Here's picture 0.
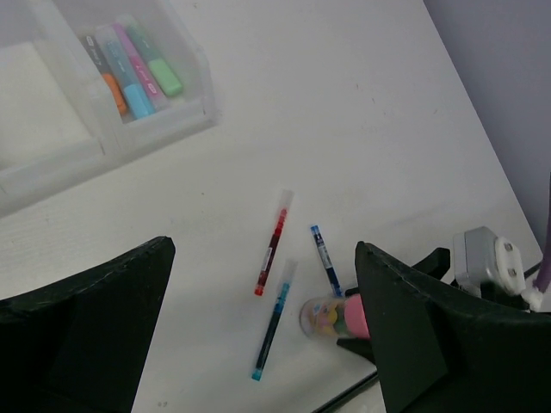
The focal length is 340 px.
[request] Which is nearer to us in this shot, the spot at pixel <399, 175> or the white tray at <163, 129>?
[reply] the white tray at <163, 129>
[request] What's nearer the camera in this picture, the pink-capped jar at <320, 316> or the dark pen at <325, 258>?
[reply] the pink-capped jar
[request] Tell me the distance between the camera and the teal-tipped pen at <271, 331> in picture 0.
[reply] 383 mm
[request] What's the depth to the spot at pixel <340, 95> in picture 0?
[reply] 540 mm
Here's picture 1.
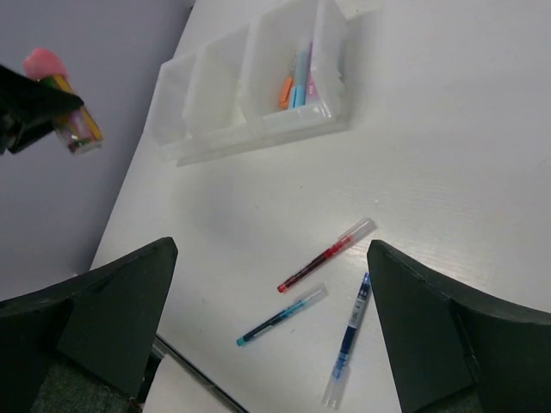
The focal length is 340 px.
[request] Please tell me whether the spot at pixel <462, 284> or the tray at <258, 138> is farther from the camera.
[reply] the tray at <258, 138>
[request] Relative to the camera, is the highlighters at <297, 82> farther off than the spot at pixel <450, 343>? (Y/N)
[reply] Y
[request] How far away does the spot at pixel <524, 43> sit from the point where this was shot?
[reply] 330 mm
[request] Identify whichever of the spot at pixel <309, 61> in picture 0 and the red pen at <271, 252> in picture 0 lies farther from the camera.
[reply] the spot at pixel <309, 61> in picture 0
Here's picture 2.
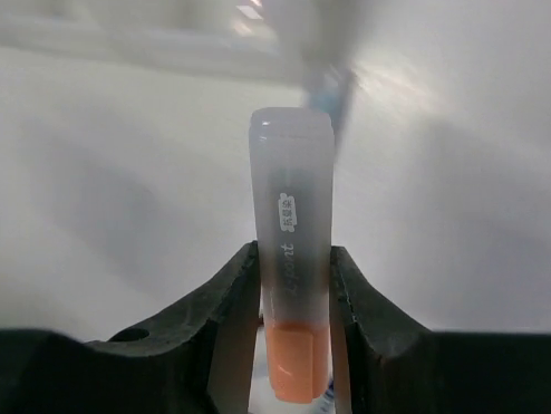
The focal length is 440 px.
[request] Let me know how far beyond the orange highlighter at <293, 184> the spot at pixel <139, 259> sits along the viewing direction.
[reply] 248 mm
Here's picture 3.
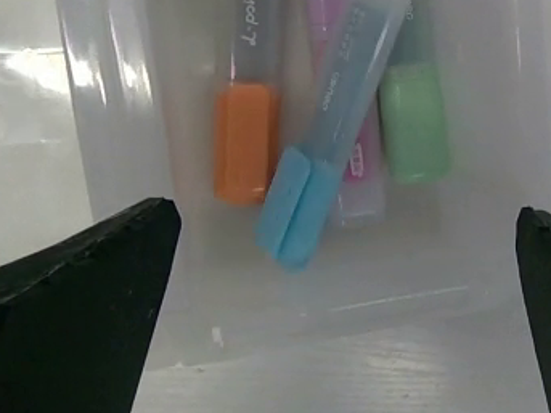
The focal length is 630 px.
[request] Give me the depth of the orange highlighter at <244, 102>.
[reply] 227 mm
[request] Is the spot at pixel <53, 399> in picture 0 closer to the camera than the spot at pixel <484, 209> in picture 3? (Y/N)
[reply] Y
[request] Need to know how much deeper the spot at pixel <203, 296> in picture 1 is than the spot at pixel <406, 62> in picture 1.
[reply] 94 mm
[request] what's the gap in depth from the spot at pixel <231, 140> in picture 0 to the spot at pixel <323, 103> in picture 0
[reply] 83 mm
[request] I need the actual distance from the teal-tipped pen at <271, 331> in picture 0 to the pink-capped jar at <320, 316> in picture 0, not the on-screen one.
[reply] 60 mm
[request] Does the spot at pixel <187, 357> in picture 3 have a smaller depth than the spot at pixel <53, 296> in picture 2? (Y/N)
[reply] Y
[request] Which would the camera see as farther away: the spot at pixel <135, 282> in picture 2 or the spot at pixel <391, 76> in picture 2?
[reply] the spot at pixel <135, 282> in picture 2
